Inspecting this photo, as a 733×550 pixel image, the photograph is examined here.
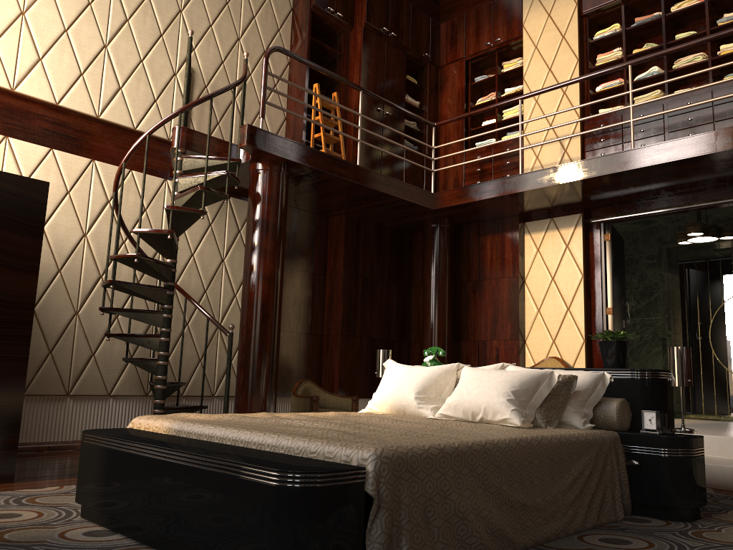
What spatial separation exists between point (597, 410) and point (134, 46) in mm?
4441

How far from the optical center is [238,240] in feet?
18.8

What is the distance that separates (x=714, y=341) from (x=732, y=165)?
8.88 ft

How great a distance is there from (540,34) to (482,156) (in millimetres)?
1336

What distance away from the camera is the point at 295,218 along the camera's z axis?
20.4 ft

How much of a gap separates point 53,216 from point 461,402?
333 cm

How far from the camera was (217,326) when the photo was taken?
190 inches

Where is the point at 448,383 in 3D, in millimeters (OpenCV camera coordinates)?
(411, 543, 3180)

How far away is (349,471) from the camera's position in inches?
66.3

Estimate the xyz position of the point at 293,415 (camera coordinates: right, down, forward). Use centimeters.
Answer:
(-33, 64, 289)

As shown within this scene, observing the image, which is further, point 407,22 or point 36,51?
point 407,22

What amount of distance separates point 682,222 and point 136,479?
20.4 feet

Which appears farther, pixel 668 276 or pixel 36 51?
pixel 668 276

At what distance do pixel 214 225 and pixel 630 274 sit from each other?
4546mm

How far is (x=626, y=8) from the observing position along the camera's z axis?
6025mm

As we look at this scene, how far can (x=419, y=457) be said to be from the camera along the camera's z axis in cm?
184

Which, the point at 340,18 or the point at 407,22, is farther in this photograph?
the point at 407,22

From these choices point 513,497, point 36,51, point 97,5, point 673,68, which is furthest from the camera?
point 673,68

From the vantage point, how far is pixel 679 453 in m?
2.75

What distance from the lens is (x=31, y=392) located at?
4.38 metres

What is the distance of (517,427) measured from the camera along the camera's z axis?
2664mm

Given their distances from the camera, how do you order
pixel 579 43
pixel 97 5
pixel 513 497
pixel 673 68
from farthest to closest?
pixel 579 43 → pixel 673 68 → pixel 97 5 → pixel 513 497

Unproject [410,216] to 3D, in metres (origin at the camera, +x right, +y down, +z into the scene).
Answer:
(0.45, -0.59, 6.42)
